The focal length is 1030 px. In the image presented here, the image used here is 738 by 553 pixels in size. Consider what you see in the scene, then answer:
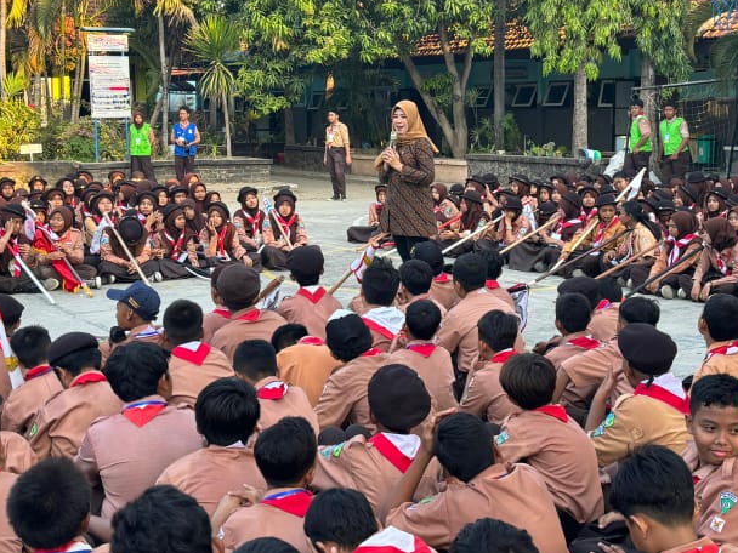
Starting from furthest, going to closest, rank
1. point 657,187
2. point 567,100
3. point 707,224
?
point 567,100 → point 657,187 → point 707,224

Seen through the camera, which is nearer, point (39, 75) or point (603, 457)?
point (603, 457)

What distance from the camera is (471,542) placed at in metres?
2.39

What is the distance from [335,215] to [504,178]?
4.14 meters

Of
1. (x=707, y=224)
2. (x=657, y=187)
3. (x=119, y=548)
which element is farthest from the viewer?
(x=657, y=187)

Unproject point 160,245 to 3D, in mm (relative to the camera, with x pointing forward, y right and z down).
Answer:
(10800, -2151, -326)

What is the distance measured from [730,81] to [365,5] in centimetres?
671

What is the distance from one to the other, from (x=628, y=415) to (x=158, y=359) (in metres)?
1.88

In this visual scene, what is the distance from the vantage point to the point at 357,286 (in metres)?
9.96

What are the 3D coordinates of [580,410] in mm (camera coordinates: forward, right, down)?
(5060, 1035, 653)

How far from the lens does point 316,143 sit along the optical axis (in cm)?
2454

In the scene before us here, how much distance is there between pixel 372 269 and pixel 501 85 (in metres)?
14.2

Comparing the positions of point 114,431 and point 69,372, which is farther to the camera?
point 69,372

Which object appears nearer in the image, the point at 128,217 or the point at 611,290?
the point at 611,290

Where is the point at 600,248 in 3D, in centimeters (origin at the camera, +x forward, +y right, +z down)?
(1010, 228, -28)

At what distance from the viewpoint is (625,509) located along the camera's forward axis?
2799mm

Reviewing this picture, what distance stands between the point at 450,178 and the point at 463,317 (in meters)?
14.1

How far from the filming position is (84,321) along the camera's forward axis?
342 inches

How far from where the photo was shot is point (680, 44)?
55.8ft

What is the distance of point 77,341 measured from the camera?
4.91 metres

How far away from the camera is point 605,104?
64.9 ft

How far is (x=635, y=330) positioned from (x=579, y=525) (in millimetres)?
904

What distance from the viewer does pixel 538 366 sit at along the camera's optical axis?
371 cm
